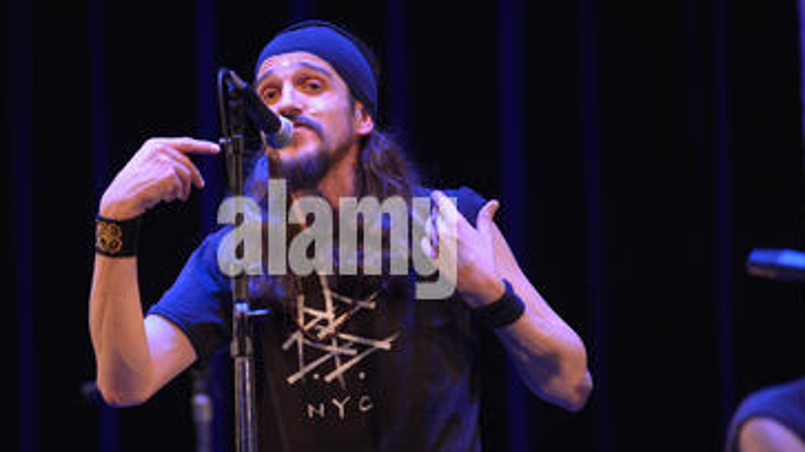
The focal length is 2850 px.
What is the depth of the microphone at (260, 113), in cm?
344.2
